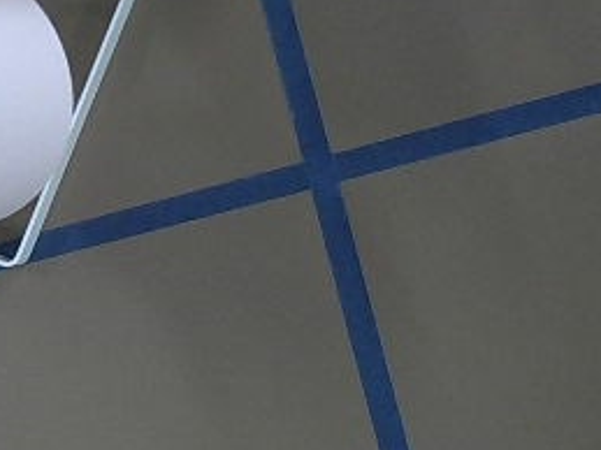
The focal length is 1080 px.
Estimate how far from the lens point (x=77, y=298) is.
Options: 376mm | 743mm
376mm
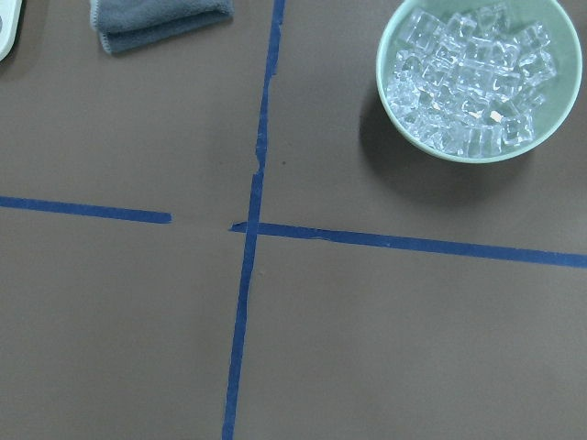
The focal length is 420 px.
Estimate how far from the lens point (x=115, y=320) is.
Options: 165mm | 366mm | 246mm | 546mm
366mm
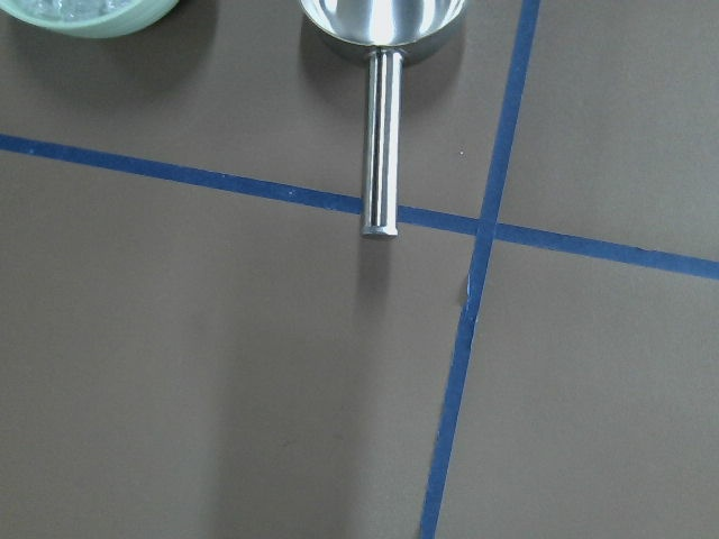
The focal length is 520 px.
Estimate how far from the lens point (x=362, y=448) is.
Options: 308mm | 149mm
308mm
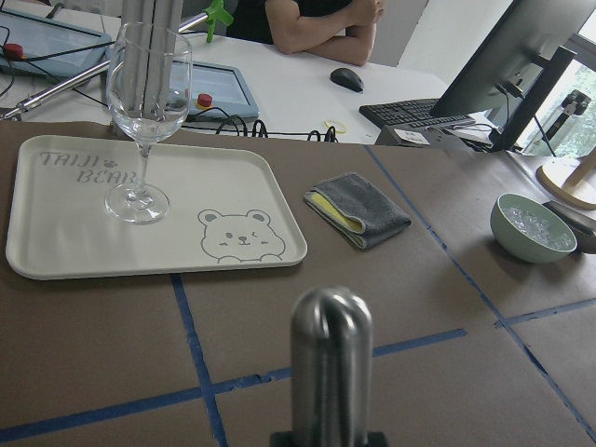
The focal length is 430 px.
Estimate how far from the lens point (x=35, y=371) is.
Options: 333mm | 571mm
333mm
